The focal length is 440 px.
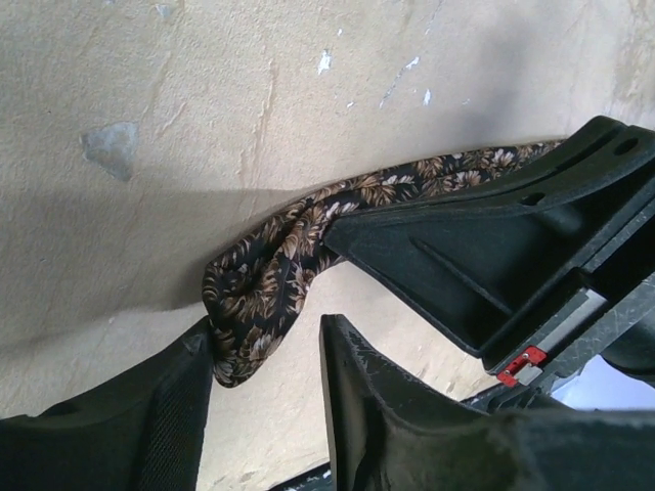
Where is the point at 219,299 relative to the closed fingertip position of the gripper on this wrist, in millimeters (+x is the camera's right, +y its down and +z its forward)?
(-20, -8, 2)

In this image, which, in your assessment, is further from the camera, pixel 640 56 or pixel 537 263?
pixel 640 56

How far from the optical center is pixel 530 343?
0.165m

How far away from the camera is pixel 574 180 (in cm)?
15.9

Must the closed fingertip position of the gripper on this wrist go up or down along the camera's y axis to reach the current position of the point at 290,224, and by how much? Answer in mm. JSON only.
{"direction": "up", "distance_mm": 35}

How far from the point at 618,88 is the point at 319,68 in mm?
352

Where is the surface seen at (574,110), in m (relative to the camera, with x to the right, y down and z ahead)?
(0.189, -0.103, 0.349)

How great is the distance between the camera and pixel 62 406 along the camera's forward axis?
0.238 ft

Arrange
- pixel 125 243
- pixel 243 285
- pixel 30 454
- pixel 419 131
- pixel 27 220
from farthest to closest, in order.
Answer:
pixel 419 131 > pixel 243 285 > pixel 125 243 > pixel 27 220 > pixel 30 454

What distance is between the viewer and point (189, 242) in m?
0.154

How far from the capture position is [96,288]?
0.135 meters

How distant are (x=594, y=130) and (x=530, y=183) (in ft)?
0.108

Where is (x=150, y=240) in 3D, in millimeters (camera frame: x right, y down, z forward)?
(-59, -2, 143)

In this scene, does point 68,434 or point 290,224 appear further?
point 290,224

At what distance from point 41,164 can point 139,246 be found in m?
0.039

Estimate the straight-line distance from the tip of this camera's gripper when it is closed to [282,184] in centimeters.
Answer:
5.7

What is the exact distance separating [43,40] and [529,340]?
0.178 m

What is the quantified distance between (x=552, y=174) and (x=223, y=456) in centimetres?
19.4

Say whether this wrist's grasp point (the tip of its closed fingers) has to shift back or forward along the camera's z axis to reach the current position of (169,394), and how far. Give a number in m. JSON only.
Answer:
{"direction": "back", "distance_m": 0.061}

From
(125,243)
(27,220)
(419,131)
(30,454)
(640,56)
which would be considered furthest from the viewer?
(640,56)

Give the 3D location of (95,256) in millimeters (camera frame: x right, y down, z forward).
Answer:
(-72, 3, 132)

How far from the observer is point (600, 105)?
382 mm

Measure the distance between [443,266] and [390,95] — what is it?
0.079 metres

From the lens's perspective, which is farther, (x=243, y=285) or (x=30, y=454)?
(x=243, y=285)

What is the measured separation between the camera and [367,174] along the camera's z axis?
206 mm

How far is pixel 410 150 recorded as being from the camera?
0.733ft

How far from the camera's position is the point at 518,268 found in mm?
177
